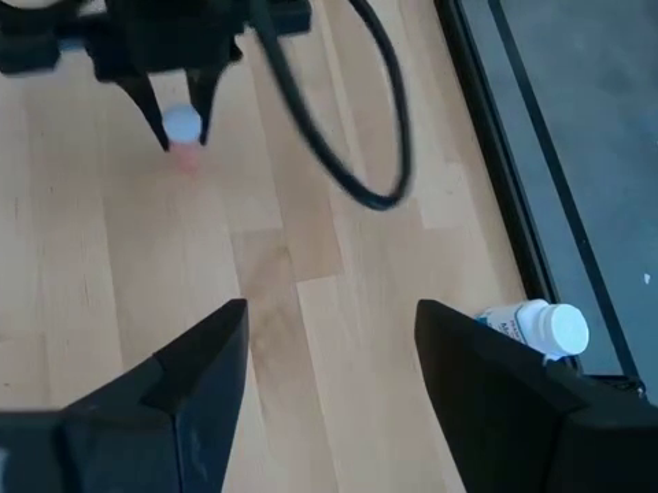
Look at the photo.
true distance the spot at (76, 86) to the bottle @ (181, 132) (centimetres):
12
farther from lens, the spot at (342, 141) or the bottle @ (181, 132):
spot at (342, 141)
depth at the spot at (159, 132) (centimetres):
30
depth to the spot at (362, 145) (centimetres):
43
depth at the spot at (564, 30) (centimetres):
232
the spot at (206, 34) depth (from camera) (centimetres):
20
